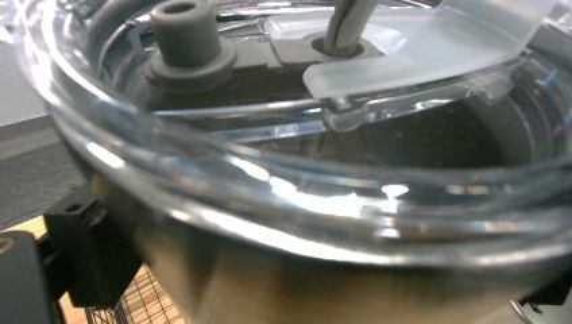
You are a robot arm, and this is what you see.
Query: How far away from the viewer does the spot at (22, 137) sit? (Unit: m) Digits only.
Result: 1.38
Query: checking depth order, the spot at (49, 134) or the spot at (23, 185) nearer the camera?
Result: spot at (23, 185)
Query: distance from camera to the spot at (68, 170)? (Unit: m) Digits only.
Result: 1.23
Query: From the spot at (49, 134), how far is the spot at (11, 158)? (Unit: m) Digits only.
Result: 0.18
